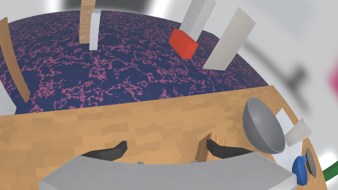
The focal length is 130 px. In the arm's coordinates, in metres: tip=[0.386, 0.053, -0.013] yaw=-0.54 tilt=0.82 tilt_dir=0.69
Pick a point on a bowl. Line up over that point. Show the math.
Bowl: pixel (264, 127)
Where the gripper would land, going straight down: (155, 157)
Error right in the image ≈ 0.313 m
Error up in the image ≈ 0.072 m
Image right, in the arm's axes = (cos(yaw), sin(yaw)) = (cos(-0.54), sin(-0.54)) = (0.858, -0.514)
Image up, in the arm's axes = (-sin(yaw), cos(yaw)) = (0.514, 0.858)
Move = error right × image right + error up × image up = 0.313 × (0.858, -0.514) + 0.072 × (0.514, 0.858) = (0.306, -0.099) m
Goal = tip + move = (0.386, 0.053) + (0.306, -0.099) = (0.692, -0.046) m
Distance to move = √(0.306² + (-0.099)²) = 0.322 m
Lined up before the move (within 0.02 m)? 0.322 ≥ 0.02, so no
